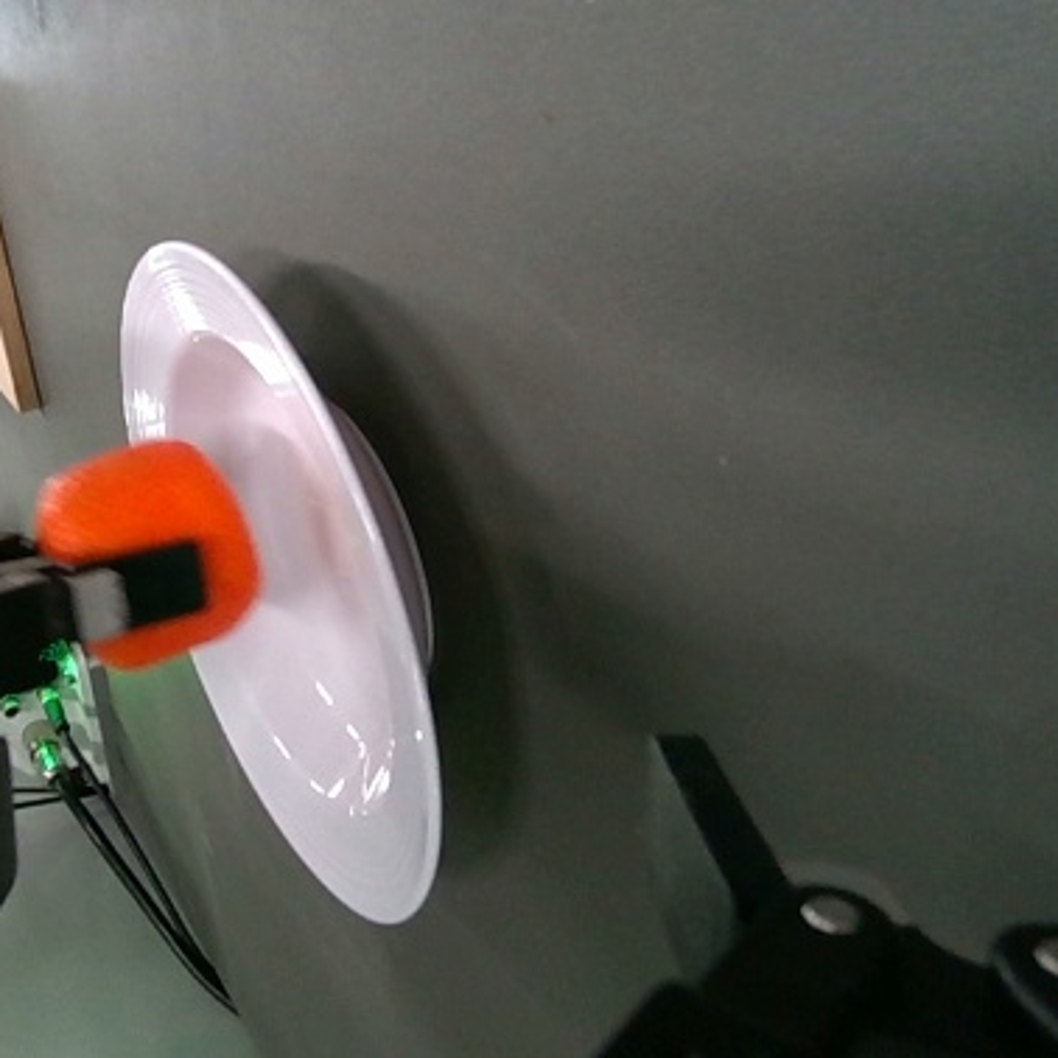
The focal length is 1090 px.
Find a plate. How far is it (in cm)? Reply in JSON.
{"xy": [317, 695], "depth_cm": 37.2}
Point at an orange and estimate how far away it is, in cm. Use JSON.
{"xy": [138, 491], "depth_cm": 32.6}
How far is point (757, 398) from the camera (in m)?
0.182
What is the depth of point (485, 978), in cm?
34.5
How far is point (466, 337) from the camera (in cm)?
25.6
